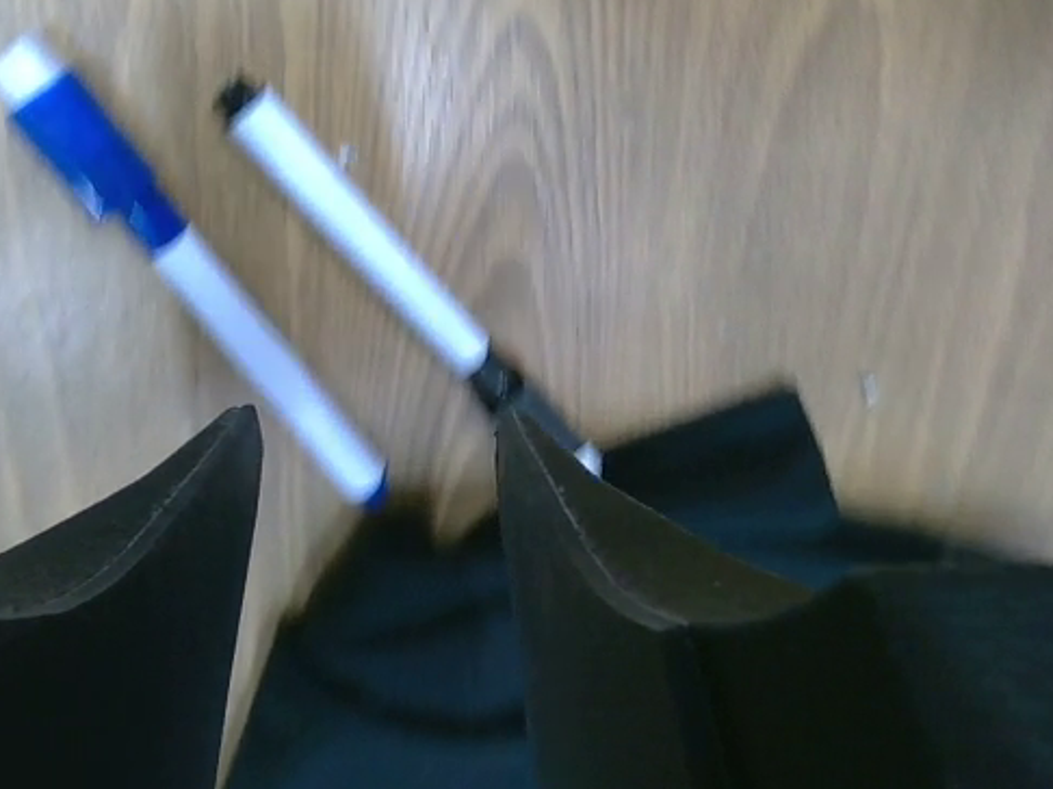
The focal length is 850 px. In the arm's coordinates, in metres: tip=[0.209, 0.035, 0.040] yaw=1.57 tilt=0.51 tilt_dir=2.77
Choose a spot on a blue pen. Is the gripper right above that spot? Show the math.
Blue pen: pixel (53, 109)
Spot straight below the gripper: (349, 354)
Gap right in the picture ~ -0.047 m
Gap up in the picture ~ 0.054 m
Picture right, in the arm's axes = (cos(yaw), sin(yaw)) = (cos(1.57), sin(1.57)) = (0.001, 1.000)
Picture up, in the arm's axes = (-sin(yaw), cos(yaw)) = (-1.000, 0.001)
Move = gap right * picture right + gap up * picture up = -0.047 * (0.001, 1.000) + 0.054 * (-1.000, 0.001) = (-0.054, -0.047) m
Goal = tip + move = (0.209, 0.035) + (-0.054, -0.047) = (0.155, -0.012) m
Length of the move = sqrt((-0.054)**2 + (-0.047)**2) = 0.072 m
Lined up (within 0.02 m)? 0.072 >= 0.02, so no
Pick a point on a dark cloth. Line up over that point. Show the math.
Dark cloth: pixel (386, 720)
Spot straight below the gripper: (349, 354)
Gap right in the picture ~ 0.002 m
Gap up in the picture ~ -0.077 m
Picture right, in the arm's axes = (cos(yaw), sin(yaw)) = (cos(1.57), sin(1.57)) = (0.001, 1.000)
Picture up, in the arm's axes = (-sin(yaw), cos(yaw)) = (-1.000, 0.001)
Move = gap right * picture right + gap up * picture up = 0.002 * (0.001, 1.000) + (-0.077) * (-1.000, 0.001) = (0.077, 0.002) m
Goal = tip + move = (0.209, 0.035) + (0.077, 0.002) = (0.286, 0.037) m
Length of the move = sqrt(0.077**2 + 0.002**2) = 0.077 m
Already lined up (within 0.02 m)? 0.077 >= 0.02, so no
